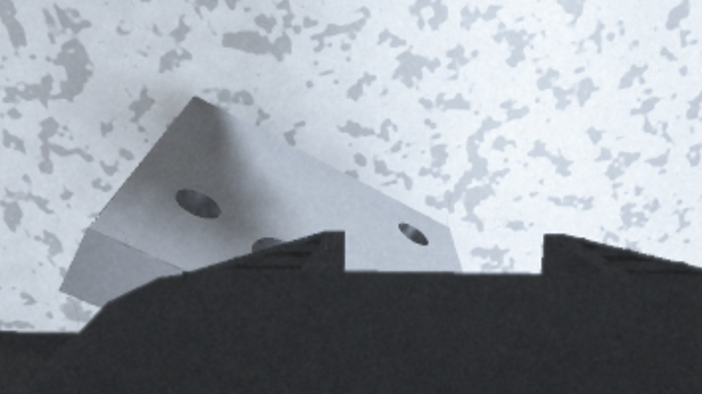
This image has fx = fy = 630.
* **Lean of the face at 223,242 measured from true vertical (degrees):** 0
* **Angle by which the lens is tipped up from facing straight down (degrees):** 25
